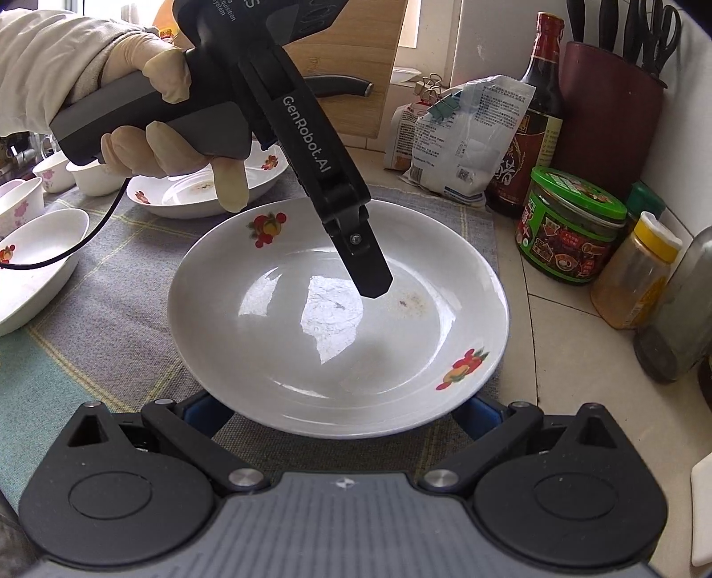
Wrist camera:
Tell me if the plate at pixel column 312, row 320 is beyond 40 cm from the camera. Yes or no?
Answer: No
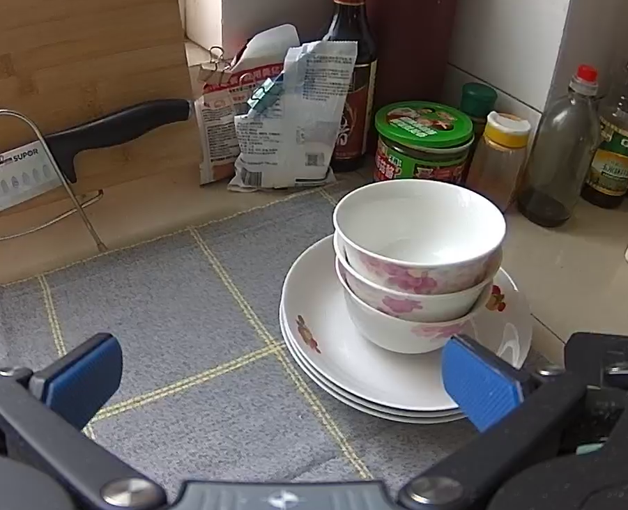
Tell me if the knife at pixel column 10, row 180 is beyond 76 cm from the camera. Yes or no?
Answer: No
